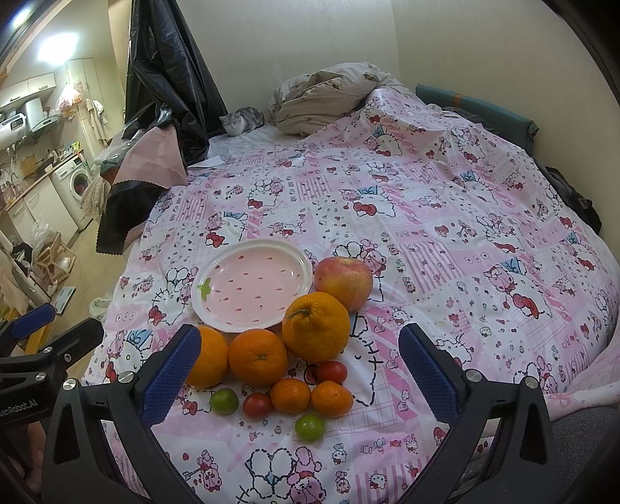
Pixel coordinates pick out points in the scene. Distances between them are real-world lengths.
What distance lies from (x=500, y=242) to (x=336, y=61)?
1566 millimetres

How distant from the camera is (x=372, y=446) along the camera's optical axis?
186mm

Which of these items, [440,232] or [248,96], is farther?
[248,96]

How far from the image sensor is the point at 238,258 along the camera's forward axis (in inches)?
17.06

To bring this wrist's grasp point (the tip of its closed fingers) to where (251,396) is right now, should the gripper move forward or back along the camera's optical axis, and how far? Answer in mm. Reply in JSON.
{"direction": "forward", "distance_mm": 102}

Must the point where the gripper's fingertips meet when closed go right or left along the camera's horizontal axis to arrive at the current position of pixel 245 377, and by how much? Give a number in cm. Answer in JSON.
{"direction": "left", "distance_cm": 6.0}

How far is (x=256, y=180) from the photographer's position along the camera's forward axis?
66.1 centimetres

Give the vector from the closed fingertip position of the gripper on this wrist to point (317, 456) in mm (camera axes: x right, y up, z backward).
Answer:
(17, -169, -54)

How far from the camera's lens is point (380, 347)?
0.902 feet

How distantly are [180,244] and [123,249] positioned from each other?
0.869ft

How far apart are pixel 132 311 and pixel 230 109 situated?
145.6cm

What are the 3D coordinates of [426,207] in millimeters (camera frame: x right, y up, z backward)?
(275, 110, -462)

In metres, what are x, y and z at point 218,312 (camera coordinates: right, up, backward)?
(-0.127, -0.085, -0.351)

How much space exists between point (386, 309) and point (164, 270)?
0.42 meters

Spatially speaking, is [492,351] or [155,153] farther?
[155,153]

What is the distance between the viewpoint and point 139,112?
0.83 m

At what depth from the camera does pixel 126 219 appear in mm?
524

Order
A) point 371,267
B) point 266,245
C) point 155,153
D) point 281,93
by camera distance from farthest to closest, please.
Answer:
point 281,93 → point 155,153 → point 266,245 → point 371,267

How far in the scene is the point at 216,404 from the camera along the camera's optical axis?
224 mm

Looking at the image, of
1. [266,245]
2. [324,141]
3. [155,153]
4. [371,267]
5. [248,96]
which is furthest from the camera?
[248,96]

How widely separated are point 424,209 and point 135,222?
0.73 m

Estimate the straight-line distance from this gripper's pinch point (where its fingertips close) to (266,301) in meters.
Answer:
0.24

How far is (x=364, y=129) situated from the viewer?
2.467 feet

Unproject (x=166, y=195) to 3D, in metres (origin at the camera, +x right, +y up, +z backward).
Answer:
(-0.410, 0.190, -0.634)

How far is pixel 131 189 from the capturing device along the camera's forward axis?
0.49 meters

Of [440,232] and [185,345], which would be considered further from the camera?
[440,232]

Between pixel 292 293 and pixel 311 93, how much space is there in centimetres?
84.2
